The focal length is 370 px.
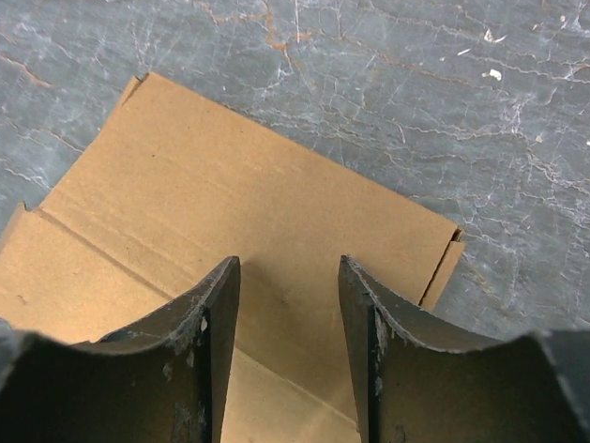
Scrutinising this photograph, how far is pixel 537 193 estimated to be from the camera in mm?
202

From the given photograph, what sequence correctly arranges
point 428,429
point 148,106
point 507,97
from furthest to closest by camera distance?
point 507,97, point 148,106, point 428,429

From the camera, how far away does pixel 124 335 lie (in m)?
0.076

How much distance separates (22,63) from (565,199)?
0.374 metres

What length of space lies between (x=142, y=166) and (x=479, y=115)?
0.621 ft

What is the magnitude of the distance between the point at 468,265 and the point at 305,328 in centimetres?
10.5

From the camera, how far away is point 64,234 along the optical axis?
0.170 metres

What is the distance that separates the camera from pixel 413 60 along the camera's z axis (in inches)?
8.87

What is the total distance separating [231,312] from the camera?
0.412 feet

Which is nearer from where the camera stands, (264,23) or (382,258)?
(382,258)

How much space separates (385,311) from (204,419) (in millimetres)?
51

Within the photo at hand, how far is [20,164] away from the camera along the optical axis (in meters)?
0.256

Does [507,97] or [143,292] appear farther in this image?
[507,97]

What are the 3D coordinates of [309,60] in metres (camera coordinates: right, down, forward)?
(0.009, -0.104, 0.236)

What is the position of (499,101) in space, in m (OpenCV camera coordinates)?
(0.120, -0.070, 0.213)

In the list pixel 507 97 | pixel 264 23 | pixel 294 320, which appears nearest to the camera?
pixel 294 320

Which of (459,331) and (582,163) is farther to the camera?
(582,163)

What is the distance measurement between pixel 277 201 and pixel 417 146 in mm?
101

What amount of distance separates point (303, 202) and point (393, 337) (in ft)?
0.317

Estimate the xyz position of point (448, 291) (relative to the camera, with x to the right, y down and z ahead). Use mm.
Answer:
(84, 38, 201)

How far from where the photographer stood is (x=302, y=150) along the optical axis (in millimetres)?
172

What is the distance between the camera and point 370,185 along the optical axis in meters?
0.164

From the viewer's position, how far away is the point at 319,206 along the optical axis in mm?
163
